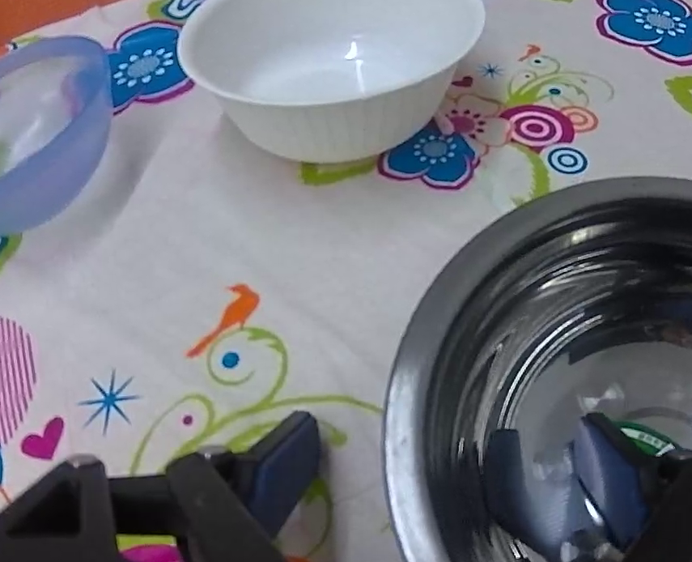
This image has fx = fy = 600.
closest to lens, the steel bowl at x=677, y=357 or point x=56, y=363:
The steel bowl at x=677, y=357
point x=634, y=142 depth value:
22.2 cm
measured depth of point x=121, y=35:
30.8 cm
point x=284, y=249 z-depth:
20.6 cm
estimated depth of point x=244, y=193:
22.5 cm
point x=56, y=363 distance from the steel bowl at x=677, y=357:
19.7 cm
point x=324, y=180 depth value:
22.4 cm
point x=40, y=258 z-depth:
21.7 cm
